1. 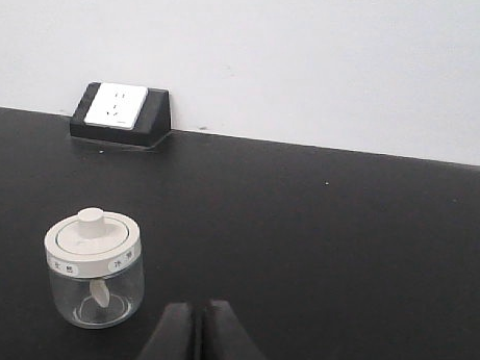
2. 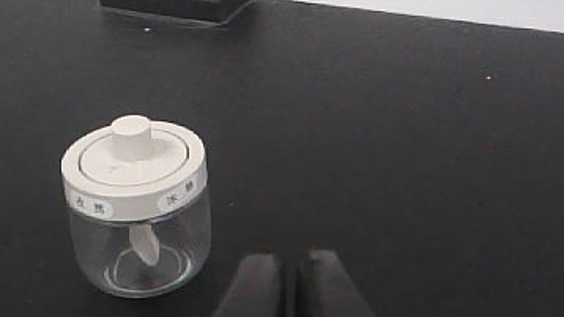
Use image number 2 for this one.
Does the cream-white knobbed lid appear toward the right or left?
left
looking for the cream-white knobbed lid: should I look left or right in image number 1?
left
